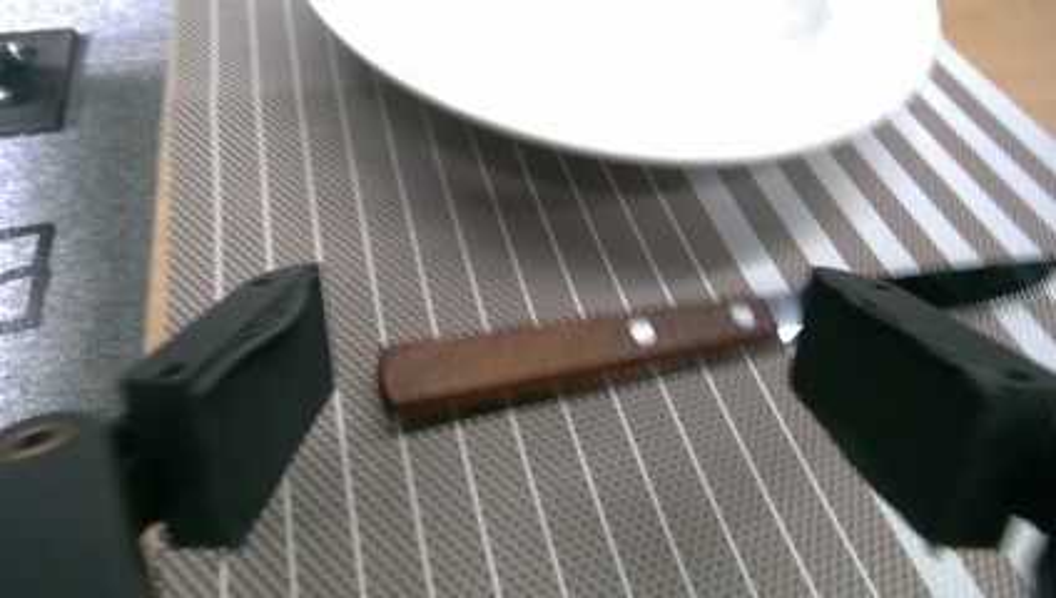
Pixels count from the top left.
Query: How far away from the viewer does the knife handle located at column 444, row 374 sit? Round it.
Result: Roughly 12 cm.
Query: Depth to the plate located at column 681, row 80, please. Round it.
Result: About 19 cm.
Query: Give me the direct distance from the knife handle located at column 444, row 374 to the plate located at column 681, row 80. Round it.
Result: Somewhere around 13 cm.
